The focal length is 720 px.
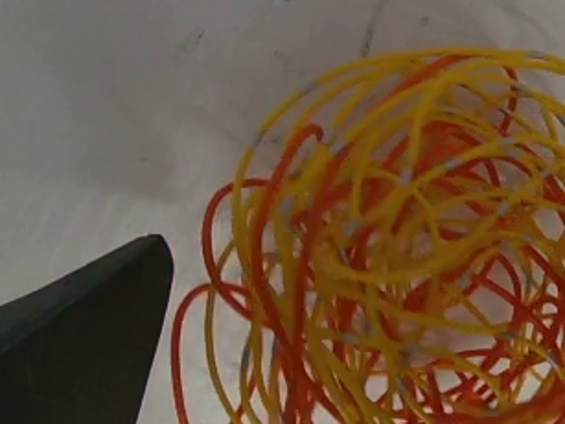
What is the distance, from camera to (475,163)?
148 millimetres

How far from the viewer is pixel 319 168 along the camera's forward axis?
14.7 cm

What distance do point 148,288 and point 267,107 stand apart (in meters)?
0.047

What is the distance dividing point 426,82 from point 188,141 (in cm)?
5.4

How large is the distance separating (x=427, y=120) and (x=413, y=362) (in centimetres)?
5.3

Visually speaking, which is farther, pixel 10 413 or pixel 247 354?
pixel 247 354

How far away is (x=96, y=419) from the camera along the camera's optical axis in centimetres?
11.8

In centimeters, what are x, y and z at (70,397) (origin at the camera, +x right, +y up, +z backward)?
(-3.1, -2.7, -11.0)

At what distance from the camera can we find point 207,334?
184mm

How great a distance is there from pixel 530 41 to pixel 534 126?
0.019 m

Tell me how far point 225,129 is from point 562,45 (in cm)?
7.9

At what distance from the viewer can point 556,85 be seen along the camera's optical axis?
16.0 centimetres

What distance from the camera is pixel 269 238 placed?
0.525 ft

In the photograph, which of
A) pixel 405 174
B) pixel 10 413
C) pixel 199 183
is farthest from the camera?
pixel 199 183

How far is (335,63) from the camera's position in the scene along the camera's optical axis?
15.6cm

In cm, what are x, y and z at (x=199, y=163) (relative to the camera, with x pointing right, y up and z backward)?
(-1.9, 1.1, -16.6)

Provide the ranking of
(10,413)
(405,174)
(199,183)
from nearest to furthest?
(10,413) < (405,174) < (199,183)

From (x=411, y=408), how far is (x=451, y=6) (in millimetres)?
87

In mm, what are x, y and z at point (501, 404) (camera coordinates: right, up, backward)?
(47, -43, -157)

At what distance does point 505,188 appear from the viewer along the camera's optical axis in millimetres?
144

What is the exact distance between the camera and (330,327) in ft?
0.501

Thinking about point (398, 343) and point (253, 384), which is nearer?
point (398, 343)

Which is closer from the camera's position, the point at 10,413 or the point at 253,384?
the point at 10,413
